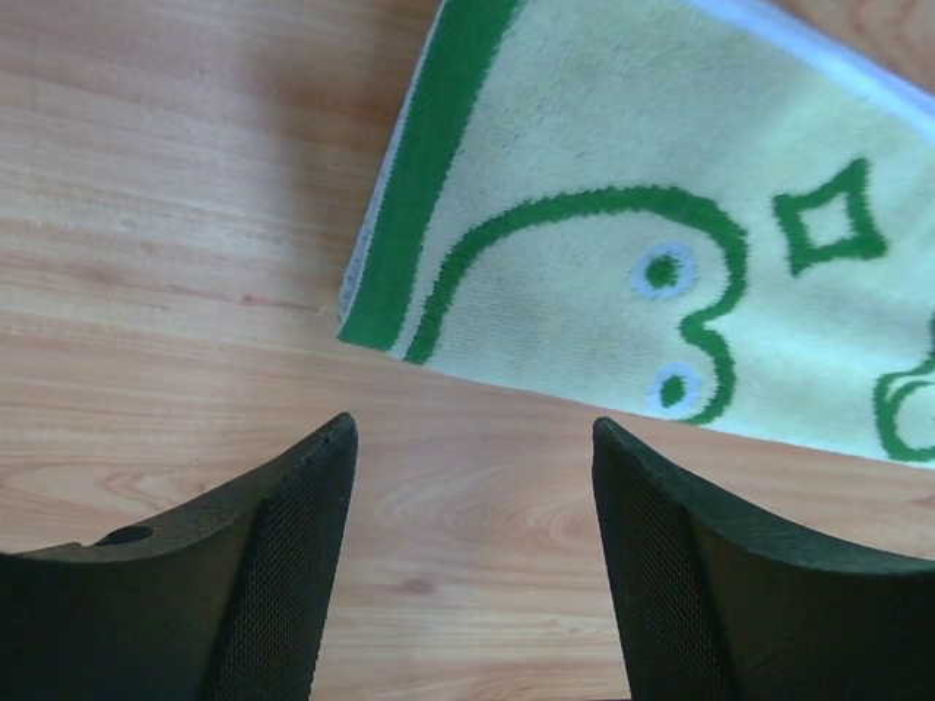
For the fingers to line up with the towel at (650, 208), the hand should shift 5 centimeters right.
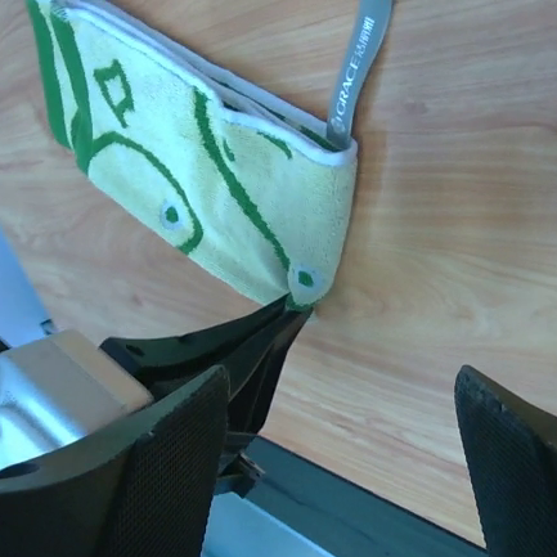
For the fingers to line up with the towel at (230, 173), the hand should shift 6 centimeters left.
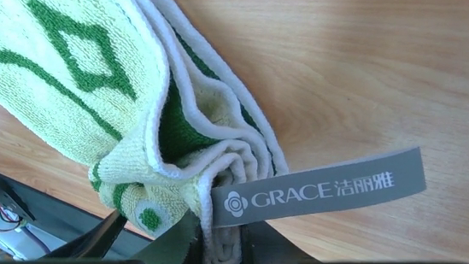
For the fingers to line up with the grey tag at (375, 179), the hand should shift 4 centimeters right.
